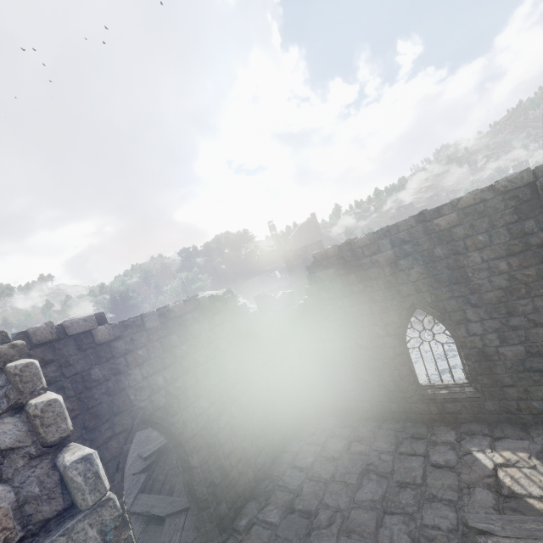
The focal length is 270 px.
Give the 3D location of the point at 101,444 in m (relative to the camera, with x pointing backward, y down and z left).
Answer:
(-5.98, 3.80, 3.75)

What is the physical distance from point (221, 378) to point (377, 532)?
5.53 meters

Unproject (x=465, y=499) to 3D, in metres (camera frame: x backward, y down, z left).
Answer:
(-6.46, 5.42, -4.61)

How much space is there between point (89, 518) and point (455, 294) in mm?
9460

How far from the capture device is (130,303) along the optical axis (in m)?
68.9

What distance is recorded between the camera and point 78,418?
581cm

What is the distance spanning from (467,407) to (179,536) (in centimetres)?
968

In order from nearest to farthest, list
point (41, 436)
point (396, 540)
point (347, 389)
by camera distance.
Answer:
1. point (41, 436)
2. point (396, 540)
3. point (347, 389)

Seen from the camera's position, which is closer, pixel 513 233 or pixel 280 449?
pixel 513 233

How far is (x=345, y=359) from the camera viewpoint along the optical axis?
10742 millimetres

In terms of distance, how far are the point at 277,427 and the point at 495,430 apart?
694cm

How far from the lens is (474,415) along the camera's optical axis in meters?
8.62

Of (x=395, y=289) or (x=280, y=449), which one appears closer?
(x=395, y=289)

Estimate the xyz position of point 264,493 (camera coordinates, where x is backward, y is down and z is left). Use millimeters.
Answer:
(-8578, 7010, 228)

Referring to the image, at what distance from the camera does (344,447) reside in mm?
9477

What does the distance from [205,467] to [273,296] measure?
6.46 meters

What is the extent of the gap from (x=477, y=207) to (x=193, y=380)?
31.4 ft

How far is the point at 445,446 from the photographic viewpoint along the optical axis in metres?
8.18

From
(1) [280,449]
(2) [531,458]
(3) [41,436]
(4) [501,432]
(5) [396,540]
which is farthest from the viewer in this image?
(1) [280,449]

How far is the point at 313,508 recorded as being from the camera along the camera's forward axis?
7535mm

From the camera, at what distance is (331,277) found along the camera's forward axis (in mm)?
10430

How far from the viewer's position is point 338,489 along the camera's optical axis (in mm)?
7902

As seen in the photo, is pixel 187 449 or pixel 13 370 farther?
pixel 187 449
